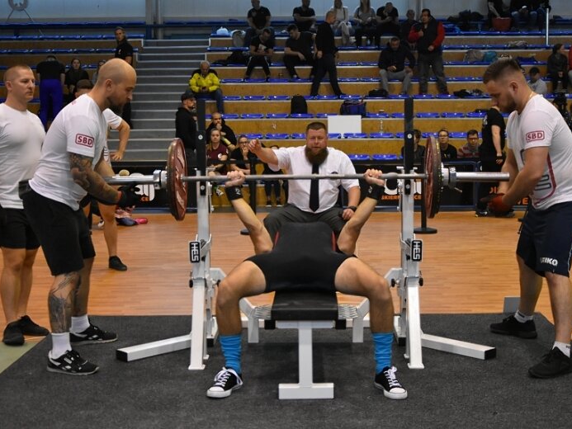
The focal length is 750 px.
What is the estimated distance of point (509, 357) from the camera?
13.9 feet

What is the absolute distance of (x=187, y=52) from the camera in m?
16.8

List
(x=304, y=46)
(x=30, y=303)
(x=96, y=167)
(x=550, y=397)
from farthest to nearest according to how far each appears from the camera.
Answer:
(x=304, y=46)
(x=30, y=303)
(x=96, y=167)
(x=550, y=397)

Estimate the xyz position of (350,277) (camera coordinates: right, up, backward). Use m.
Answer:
(0.33, -0.32, -3.76)

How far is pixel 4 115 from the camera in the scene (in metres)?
4.52

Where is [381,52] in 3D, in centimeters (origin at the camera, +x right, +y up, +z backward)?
(188, 318, -1461)

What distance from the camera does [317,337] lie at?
15.5ft

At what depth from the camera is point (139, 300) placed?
579cm

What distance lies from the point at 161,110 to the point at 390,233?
7243 mm

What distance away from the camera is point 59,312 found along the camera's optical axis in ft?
13.3

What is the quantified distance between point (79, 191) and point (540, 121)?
8.22 ft

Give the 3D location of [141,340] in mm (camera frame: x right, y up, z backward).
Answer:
(-897, -781, -4641)

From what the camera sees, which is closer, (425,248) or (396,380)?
(396,380)

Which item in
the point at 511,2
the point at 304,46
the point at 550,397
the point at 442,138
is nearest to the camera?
the point at 550,397

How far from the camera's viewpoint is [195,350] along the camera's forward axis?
13.5 feet

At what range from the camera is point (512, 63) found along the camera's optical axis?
4.02 meters

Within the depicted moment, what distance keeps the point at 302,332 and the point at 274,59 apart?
12381mm

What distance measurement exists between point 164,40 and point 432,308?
13.3 meters

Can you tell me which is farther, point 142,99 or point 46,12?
point 46,12

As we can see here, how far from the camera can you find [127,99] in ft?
13.6

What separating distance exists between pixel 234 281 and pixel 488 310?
2365 millimetres

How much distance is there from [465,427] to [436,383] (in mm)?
588

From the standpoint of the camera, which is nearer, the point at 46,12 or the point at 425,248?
the point at 425,248
